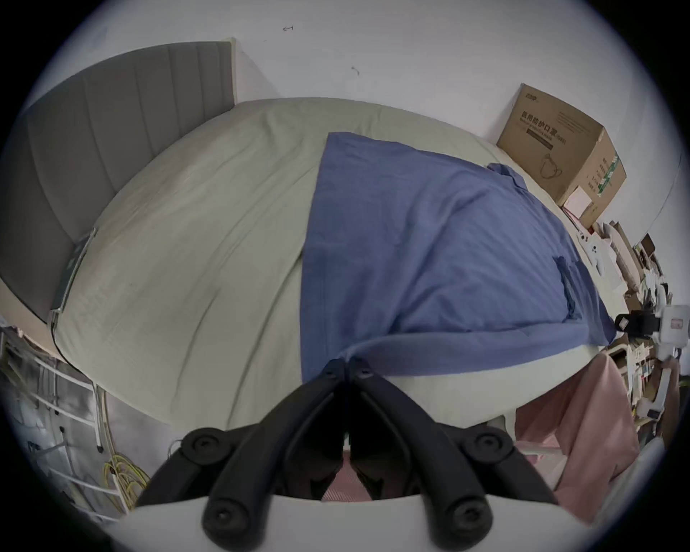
Which has the lower depth value, pixel (x=371, y=333) or pixel (x=224, y=186)?
Pixel (x=371, y=333).
How far off is pixel (x=413, y=229) from whoever took this picture? Roughly is fine. Write numbers in words.
Two hundred twenty-six millimetres.
Straight-line distance, pixel (x=189, y=216) to pixel (x=382, y=363)? Roughly is fine. Write numbers in words.
Two hundred seventy-two millimetres.
